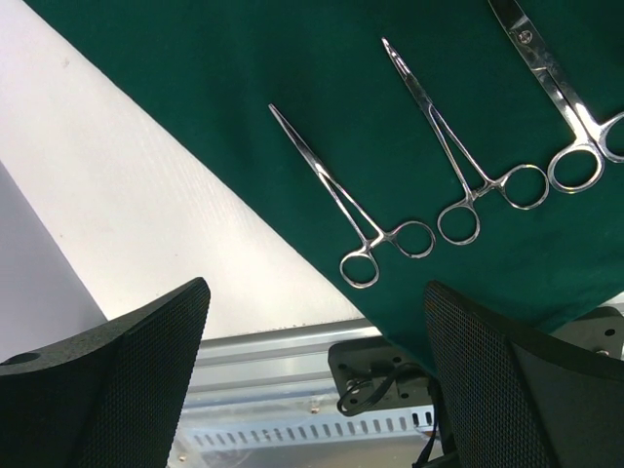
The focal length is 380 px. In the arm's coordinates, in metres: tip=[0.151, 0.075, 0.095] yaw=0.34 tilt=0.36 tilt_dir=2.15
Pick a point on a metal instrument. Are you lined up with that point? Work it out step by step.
Metal instrument: pixel (328, 180)
Going straight down, the gripper lands at: (330, 200)
Gap right in the picture ≈ -0.001 m
Gap up in the picture ≈ 0.012 m
Picture right, in the arm's axes = (cos(yaw), sin(yaw)) = (cos(0.34), sin(0.34)) = (0.943, 0.333)
Picture up, in the arm's axes = (-sin(yaw), cos(yaw)) = (-0.333, 0.943)
Move = gap right * picture right + gap up * picture up = -0.001 * (0.943, 0.333) + 0.012 * (-0.333, 0.943) = (-0.005, 0.011) m
Goal = tip + move = (0.151, 0.075) + (-0.005, 0.011) = (0.146, 0.086) m
Distance to move = sqrt((-0.005)^2 + 0.011^2) = 0.012 m
Lined up (within 0.02 m)? 0.012 < 0.02, so yes
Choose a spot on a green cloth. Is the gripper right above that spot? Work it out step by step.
Green cloth: pixel (205, 63)
Going straight down, the gripper lands at: (330, 200)
Gap right in the picture ≈ -0.064 m
Gap up in the picture ≈ 0.074 m
Picture right, in the arm's axes = (cos(yaw), sin(yaw)) = (cos(0.34), sin(0.34)) = (0.943, 0.333)
Picture up, in the arm's axes = (-sin(yaw), cos(yaw)) = (-0.333, 0.943)
Move = gap right * picture right + gap up * picture up = -0.064 * (0.943, 0.333) + 0.074 * (-0.333, 0.943) = (-0.085, 0.048) m
Goal = tip + move = (0.151, 0.075) + (-0.085, 0.048) = (0.066, 0.123) m
Distance to move = sqrt((-0.085)^2 + 0.048^2) = 0.098 m
Lined up (within 0.02 m)? 0.098 >= 0.02, so no
